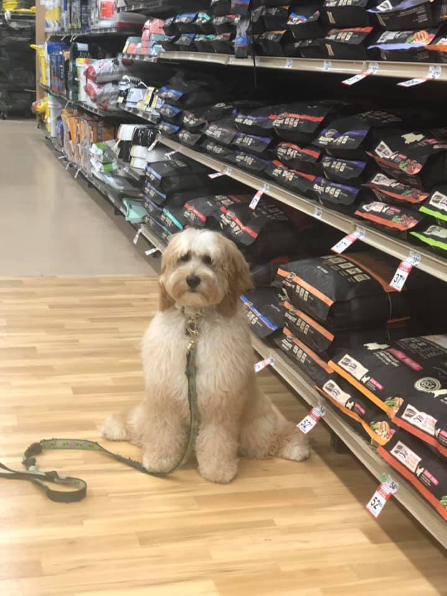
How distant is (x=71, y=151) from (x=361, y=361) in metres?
6.38

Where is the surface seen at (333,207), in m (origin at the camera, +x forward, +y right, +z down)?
(2.64, 0.42, -0.35)

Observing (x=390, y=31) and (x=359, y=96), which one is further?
(x=359, y=96)

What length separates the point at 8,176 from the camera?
25.9ft

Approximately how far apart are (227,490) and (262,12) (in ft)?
6.65

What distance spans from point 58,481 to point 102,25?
15.8ft

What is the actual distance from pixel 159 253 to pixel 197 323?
278 cm

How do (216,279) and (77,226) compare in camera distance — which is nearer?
(216,279)

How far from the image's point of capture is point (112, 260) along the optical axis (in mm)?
5137

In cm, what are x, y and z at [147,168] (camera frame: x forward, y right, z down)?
(481, -53, -90)

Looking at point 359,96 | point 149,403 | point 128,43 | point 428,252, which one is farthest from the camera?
point 128,43

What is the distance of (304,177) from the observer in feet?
9.44

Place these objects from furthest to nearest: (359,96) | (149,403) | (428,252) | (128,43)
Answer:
1. (128,43)
2. (359,96)
3. (149,403)
4. (428,252)

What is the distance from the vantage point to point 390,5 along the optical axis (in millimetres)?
2199

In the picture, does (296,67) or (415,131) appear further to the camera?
(296,67)

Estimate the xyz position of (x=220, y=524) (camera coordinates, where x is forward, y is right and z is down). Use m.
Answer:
(2.24, -0.01, 0.73)

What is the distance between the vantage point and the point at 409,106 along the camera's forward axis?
304 cm

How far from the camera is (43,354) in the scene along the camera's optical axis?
11.3ft

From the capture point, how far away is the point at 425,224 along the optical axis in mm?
2117

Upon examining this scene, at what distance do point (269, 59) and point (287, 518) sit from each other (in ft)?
6.38

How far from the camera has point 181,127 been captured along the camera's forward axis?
4457mm

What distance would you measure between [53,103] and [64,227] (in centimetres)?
410

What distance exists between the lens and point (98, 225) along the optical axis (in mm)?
6074
